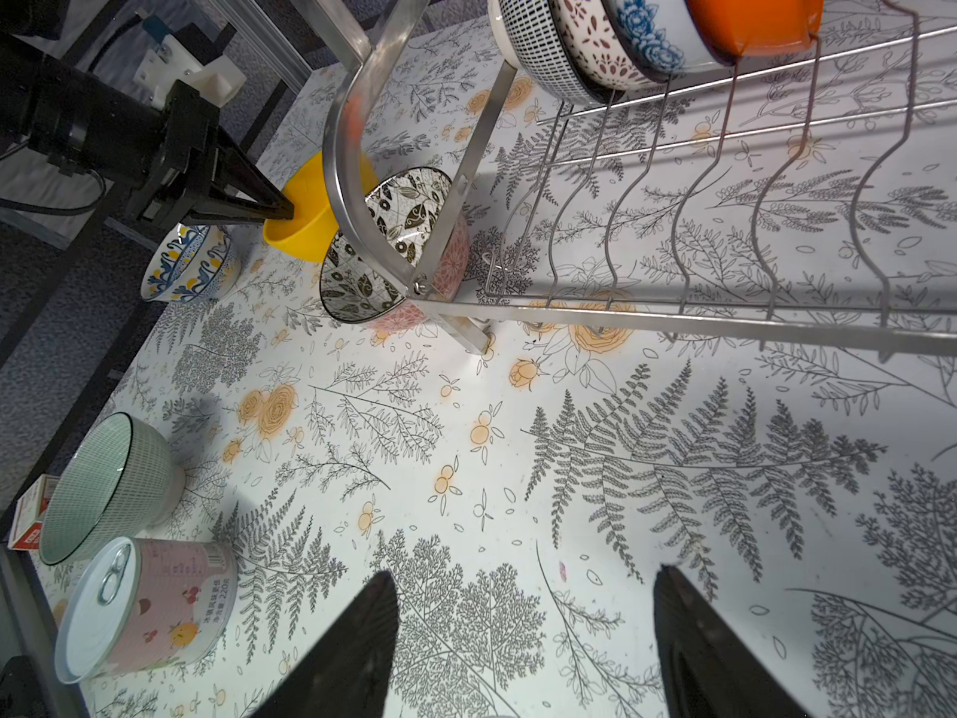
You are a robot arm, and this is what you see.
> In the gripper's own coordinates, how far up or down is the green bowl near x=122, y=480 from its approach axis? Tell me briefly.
It's 12.3 cm down in the gripper's frame.
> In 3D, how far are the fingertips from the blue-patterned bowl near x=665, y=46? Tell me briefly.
Around 21.9 cm, I'd say.
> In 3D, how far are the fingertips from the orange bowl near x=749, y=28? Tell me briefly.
Around 22.6 cm, I'd say.
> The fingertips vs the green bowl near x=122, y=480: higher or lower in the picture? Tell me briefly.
In the picture, the fingertips appear lower than the green bowl near x=122, y=480.
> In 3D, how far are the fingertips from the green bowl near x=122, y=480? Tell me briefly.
Around 37.0 cm, I'd say.
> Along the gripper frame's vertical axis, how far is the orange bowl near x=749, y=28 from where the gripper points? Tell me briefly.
Shift 13.1 cm up.
